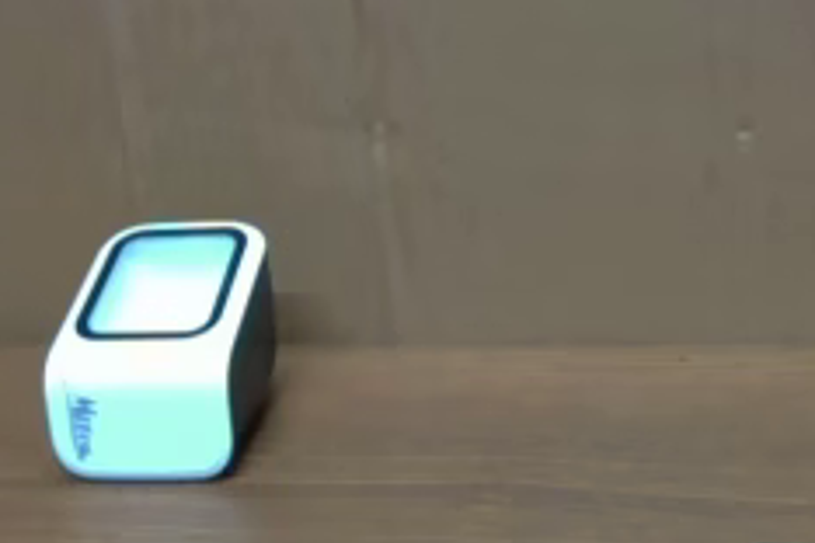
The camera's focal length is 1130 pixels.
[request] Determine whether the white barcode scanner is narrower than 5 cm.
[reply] no
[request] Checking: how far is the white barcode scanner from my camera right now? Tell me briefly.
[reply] From the viewpoint of this photo, the white barcode scanner is 52.8 cm away.
